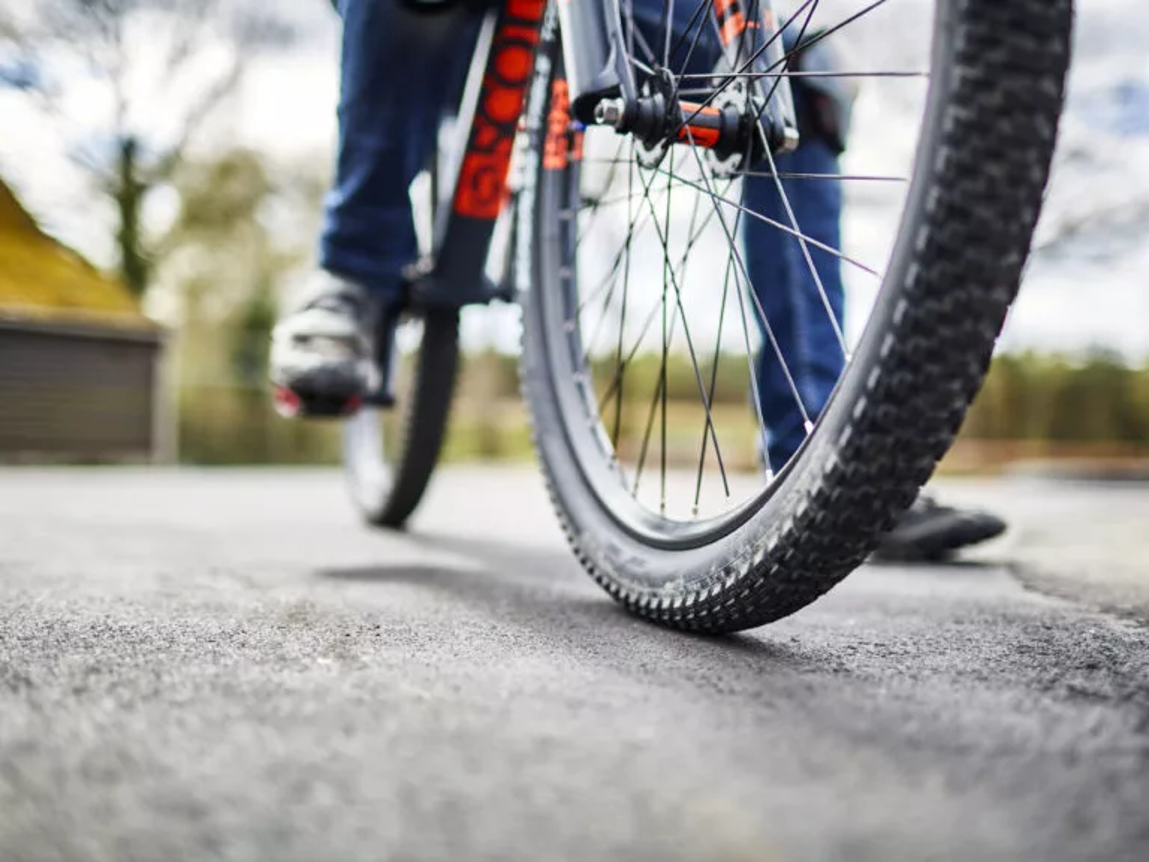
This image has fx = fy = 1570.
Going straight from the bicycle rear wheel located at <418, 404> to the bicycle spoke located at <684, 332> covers 59 cm.
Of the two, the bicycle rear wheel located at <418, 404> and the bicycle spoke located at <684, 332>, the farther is the bicycle rear wheel.
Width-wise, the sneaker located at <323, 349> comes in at 10 cm.
